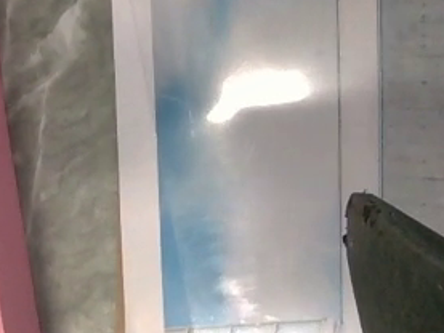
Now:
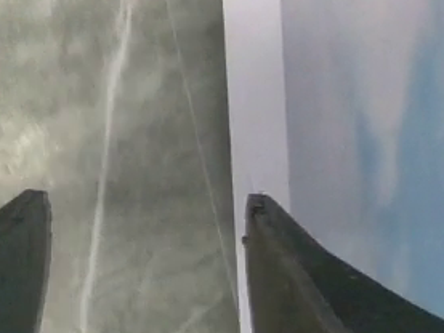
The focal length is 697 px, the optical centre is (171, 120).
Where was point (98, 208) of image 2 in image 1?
out of view
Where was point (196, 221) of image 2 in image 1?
out of view
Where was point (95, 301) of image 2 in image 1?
out of view
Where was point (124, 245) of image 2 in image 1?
out of view
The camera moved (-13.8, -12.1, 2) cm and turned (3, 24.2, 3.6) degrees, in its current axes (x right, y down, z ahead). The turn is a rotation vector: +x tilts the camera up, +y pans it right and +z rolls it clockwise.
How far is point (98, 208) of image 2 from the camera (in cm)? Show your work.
Match in image 1: out of view, so can't triangulate
Depth by eye ≈ 18.5 cm
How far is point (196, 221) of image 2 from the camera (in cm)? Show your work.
Match in image 1: out of view, so can't triangulate
Depth by eye ≈ 18.5 cm
